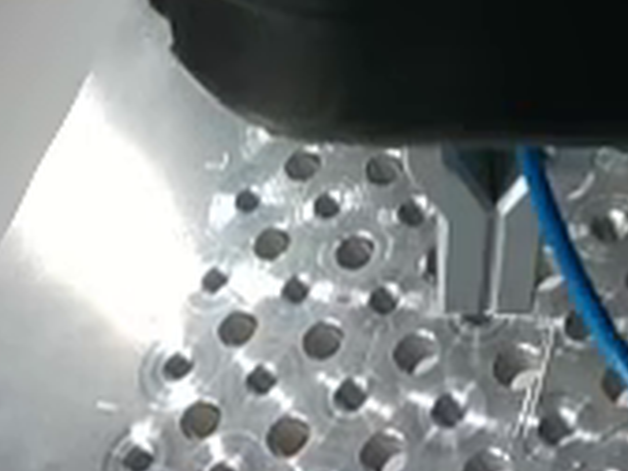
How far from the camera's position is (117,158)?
0.272 meters

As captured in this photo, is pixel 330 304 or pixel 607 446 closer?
pixel 607 446

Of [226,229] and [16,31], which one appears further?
[16,31]

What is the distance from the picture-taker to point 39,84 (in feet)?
4.786

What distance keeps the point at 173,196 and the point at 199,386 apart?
0.165ft

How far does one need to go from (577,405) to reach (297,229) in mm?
74

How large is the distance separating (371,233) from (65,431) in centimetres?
7.4

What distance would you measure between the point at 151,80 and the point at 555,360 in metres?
0.132

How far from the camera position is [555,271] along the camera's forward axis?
0.684ft

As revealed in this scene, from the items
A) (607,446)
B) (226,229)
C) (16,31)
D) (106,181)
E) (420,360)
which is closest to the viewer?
(607,446)

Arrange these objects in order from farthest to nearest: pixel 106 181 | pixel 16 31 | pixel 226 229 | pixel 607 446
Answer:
pixel 16 31
pixel 106 181
pixel 226 229
pixel 607 446

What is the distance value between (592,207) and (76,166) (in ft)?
0.419

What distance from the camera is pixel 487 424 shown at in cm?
19.7

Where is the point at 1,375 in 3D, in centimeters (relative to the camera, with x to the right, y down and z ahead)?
(-6.7, 3.0, 25.1)

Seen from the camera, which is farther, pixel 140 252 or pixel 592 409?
pixel 140 252

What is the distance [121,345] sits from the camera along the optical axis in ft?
0.791

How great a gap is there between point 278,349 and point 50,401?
0.052 metres

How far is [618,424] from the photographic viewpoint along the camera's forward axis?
18.7 centimetres

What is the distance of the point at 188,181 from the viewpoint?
0.259 meters

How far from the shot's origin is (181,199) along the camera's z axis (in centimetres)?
25.7

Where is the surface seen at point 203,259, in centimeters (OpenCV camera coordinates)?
(-2.3, 0.5, 24.5)

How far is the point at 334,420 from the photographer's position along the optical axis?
211mm

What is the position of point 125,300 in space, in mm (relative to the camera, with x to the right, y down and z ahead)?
(-40, 14, 248)
